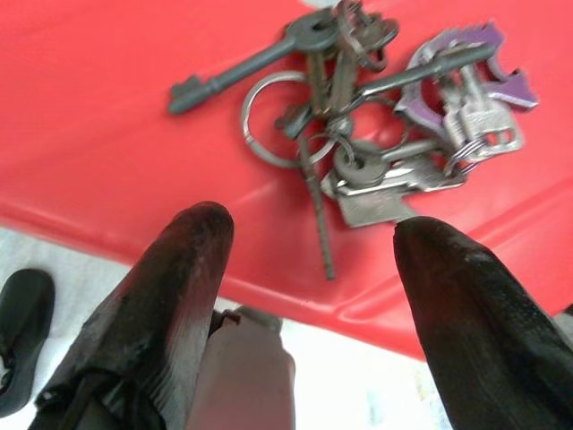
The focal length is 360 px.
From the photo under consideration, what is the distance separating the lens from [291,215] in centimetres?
12.4

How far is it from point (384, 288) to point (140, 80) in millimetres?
110

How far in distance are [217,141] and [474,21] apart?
11.3 centimetres

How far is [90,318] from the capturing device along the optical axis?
0.198ft

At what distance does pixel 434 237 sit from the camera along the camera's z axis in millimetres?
81

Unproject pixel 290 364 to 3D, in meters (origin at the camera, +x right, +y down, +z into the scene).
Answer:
(0.005, 0.112, 0.258)

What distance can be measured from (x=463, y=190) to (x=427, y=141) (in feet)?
0.086

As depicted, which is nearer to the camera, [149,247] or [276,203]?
[149,247]

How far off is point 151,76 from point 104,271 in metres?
0.488

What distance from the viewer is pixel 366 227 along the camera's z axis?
0.397 ft

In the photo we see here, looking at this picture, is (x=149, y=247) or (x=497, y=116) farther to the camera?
(x=497, y=116)

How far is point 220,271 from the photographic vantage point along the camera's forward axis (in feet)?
0.283

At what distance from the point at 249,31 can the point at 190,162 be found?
0.050m

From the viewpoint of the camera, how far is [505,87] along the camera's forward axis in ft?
0.421

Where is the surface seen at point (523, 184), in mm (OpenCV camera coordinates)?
(88, -9, 131)

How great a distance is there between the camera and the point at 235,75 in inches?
4.65

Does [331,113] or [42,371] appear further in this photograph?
[42,371]

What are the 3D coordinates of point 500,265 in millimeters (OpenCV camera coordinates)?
(41, 11, 67)

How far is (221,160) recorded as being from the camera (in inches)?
4.95

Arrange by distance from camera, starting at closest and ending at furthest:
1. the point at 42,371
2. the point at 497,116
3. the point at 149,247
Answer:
1. the point at 149,247
2. the point at 497,116
3. the point at 42,371

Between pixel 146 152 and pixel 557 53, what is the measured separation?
0.521ft

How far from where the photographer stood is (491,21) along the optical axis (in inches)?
5.40

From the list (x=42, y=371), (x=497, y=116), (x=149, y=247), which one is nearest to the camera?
(x=149, y=247)
